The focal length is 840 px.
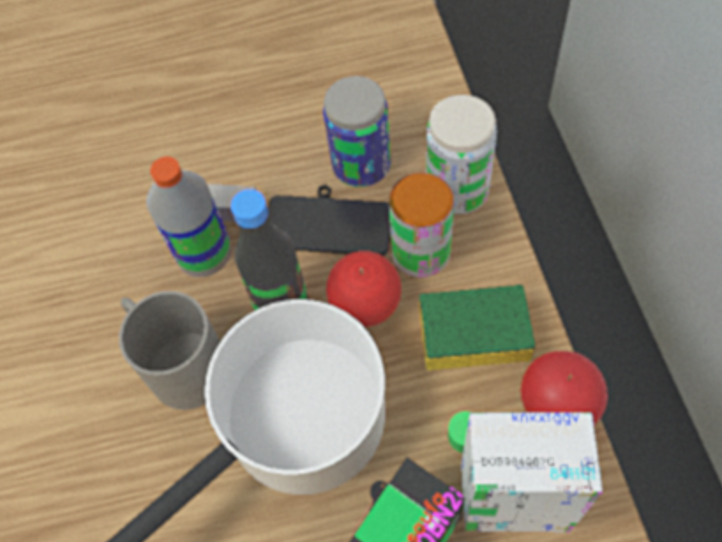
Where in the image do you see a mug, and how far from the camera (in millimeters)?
(168, 345), 926 millimeters

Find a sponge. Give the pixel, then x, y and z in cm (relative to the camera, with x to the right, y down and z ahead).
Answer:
(475, 327), at (11.8, 5.7, 87.5)

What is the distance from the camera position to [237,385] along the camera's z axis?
90.0 centimetres

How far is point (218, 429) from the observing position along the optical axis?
78.6 cm

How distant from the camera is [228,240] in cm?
96.2

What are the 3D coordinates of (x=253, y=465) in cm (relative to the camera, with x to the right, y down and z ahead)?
(-9.8, 17.4, 76.9)

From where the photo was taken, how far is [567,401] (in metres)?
0.803

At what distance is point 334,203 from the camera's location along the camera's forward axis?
99.0 centimetres

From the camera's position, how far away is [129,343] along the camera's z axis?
84.3 centimetres

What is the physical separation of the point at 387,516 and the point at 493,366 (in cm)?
22.0

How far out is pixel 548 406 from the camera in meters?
0.809

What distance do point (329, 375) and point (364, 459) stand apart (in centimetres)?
10.3

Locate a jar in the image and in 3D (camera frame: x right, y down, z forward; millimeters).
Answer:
[463,149], at (106, -127, 864)

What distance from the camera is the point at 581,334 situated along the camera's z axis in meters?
1.563

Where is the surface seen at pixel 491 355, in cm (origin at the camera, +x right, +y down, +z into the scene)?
(13.3, 8.5, 87.3)

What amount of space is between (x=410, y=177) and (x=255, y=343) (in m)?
0.237
